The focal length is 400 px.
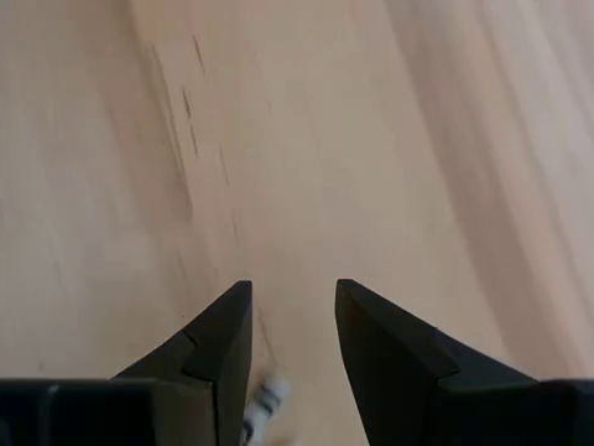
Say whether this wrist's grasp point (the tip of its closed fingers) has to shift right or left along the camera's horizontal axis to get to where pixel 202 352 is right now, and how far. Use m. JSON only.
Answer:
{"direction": "left", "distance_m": 0.016}

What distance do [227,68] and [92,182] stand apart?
0.07m

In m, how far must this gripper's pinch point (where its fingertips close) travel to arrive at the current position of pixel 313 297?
0.05

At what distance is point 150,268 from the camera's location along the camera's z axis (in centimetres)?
14.3

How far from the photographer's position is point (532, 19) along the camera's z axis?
21.6 centimetres

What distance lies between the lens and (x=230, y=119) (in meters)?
0.16

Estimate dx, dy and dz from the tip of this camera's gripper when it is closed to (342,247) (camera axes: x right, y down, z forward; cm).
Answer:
(1.7, -0.9, 5.6)

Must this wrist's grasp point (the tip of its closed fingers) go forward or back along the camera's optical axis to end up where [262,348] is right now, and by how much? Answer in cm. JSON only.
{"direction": "forward", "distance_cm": 4.0}

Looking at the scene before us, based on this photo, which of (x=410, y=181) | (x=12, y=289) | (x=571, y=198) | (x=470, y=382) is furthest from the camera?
(x=571, y=198)

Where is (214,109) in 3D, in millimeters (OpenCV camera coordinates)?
(-33, -46, 159)

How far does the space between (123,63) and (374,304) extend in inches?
5.21

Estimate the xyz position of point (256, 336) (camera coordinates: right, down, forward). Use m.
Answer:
(-0.015, 0.043, 0.150)

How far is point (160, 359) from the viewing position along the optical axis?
61 mm

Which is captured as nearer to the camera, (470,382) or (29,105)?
(470,382)

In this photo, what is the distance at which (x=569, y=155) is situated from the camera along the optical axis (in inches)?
8.19

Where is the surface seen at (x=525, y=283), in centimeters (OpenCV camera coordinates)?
(10.2, 2.7, 18.8)

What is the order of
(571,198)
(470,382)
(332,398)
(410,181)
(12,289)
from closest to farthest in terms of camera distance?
(470,382) < (12,289) < (332,398) < (410,181) < (571,198)

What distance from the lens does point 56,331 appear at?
130mm

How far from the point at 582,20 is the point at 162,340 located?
0.863ft

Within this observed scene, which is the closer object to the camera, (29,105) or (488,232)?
(29,105)

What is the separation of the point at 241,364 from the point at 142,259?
0.255 feet

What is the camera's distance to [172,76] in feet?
0.51

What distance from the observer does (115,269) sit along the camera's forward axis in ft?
0.46

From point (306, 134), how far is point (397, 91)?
0.05 metres

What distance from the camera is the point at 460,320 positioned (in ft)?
0.58

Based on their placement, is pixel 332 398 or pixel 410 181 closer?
pixel 332 398

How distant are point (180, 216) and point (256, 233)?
3.0 centimetres
